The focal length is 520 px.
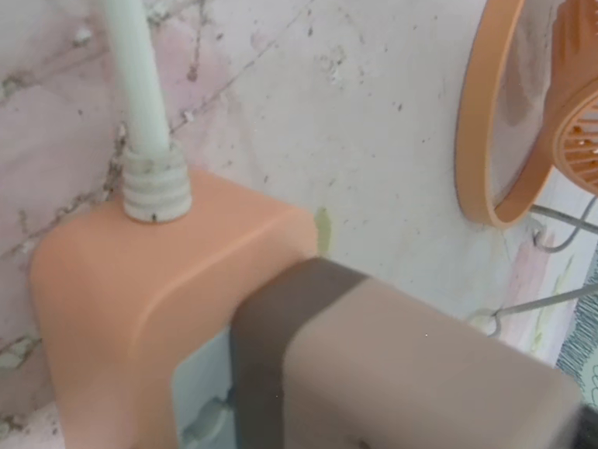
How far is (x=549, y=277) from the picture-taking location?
0.496m

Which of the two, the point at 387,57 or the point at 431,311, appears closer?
the point at 431,311

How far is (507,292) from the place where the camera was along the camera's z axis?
1.305 feet

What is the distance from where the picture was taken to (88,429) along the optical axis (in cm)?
9.4

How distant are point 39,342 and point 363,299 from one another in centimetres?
6.2

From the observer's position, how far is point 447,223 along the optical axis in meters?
0.270

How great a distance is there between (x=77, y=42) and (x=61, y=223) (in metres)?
0.032

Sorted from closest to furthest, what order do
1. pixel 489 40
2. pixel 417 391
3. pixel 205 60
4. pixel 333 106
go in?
pixel 417 391
pixel 205 60
pixel 333 106
pixel 489 40

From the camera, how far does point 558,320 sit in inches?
23.42

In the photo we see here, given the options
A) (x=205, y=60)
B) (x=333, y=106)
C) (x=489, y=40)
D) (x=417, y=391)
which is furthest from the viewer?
(x=489, y=40)

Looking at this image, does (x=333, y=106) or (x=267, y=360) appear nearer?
(x=267, y=360)

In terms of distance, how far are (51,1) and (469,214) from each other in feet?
0.762

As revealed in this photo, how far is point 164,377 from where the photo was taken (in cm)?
8.3

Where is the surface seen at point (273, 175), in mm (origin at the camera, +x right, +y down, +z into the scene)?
(-8, -13, 146)

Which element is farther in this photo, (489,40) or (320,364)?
(489,40)

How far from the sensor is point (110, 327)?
7.8cm

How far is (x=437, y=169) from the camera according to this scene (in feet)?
0.791

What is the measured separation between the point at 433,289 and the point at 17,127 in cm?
22.9

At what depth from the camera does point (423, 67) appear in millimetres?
203

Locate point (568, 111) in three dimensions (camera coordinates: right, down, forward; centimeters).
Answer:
(10.1, -4.3, 24.3)

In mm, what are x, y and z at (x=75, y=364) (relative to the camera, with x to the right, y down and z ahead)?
(-40, 24, 89)

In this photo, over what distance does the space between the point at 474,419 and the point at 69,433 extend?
75 millimetres

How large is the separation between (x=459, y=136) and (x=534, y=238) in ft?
0.630
